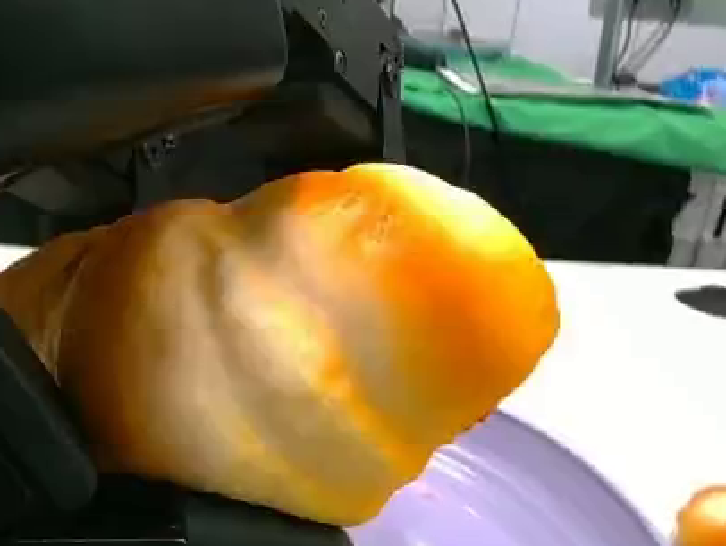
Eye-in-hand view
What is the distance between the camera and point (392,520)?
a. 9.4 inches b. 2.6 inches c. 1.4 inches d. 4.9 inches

a.

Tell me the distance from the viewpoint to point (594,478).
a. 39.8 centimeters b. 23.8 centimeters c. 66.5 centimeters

b.

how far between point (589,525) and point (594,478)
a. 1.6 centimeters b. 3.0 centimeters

a.

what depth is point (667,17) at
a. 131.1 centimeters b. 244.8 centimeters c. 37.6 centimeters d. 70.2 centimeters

a.

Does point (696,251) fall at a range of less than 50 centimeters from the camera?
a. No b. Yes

a.

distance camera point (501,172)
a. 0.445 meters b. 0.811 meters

b.

